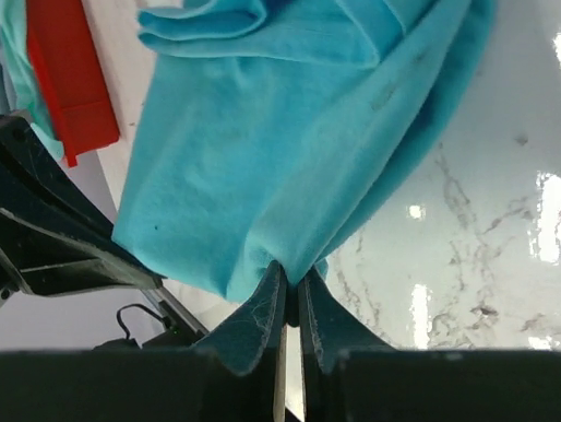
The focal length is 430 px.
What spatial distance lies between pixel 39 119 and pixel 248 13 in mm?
422

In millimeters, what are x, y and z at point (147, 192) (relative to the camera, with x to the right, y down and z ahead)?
(-73, -10, 240)

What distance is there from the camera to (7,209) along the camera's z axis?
227 millimetres

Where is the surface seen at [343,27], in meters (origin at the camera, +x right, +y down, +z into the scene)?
(0.027, -0.077, 0.178)

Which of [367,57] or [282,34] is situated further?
[282,34]

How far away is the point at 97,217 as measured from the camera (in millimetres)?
257

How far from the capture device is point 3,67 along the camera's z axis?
0.520 m

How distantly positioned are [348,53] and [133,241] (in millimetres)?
154

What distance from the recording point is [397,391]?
3.1 centimetres

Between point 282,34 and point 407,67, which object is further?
point 282,34

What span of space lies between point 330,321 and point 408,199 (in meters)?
0.126

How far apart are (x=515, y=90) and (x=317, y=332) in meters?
0.116

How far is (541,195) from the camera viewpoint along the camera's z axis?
5.85 inches

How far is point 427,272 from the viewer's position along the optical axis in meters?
0.209

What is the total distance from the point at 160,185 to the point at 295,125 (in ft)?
0.276

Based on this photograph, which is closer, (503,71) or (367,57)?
(503,71)

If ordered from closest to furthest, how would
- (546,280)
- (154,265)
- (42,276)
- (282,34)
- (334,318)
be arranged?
(334,318)
(546,280)
(282,34)
(154,265)
(42,276)

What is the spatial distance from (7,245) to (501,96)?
0.259 meters

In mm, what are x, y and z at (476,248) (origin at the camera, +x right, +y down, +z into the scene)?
(85, 16, 180)

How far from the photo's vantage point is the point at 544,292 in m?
0.161

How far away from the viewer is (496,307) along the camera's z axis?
182mm

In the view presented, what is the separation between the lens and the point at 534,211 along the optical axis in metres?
0.153

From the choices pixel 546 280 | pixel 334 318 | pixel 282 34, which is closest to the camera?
pixel 334 318
